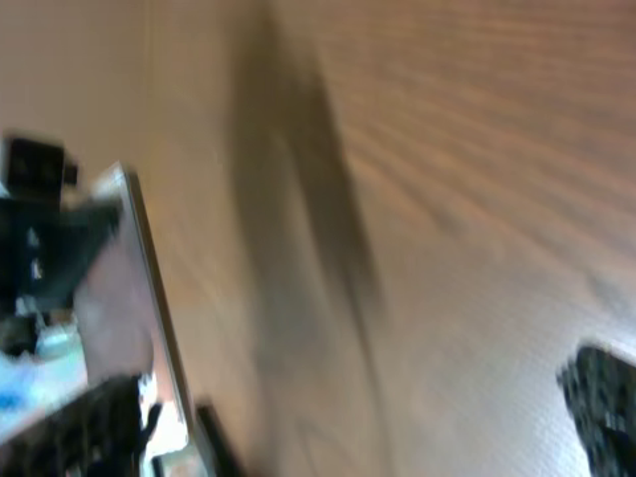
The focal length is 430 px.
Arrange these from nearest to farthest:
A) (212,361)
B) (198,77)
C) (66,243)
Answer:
(66,243)
(198,77)
(212,361)

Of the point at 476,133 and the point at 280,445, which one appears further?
the point at 280,445

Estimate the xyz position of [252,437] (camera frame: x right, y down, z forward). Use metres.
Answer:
(-0.068, 0.210, 0.454)

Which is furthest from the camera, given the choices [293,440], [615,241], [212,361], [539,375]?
[212,361]

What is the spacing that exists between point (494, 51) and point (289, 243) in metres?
0.214

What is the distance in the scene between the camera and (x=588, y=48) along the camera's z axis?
143mm

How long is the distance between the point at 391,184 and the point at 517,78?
8.7 centimetres

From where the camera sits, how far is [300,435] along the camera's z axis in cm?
35.8

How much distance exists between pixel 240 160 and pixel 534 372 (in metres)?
0.326

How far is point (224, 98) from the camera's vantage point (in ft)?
1.453

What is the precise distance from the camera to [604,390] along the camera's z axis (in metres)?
0.075

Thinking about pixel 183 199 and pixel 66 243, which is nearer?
pixel 66 243

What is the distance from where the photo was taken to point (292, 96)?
323 mm

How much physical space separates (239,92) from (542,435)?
1.199ft

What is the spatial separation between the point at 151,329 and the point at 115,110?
58.0 centimetres

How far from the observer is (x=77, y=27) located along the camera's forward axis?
0.636 m

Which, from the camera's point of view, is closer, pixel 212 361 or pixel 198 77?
pixel 198 77

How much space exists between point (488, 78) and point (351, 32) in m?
0.108

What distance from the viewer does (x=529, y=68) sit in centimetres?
16.2

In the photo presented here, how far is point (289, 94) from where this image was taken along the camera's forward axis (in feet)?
1.074

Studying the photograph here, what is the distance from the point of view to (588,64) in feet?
0.471

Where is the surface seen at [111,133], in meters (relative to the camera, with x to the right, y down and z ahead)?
(-0.337, -0.173, 0.717)

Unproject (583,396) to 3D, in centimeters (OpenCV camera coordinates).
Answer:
(5.3, 3.2, 8.3)
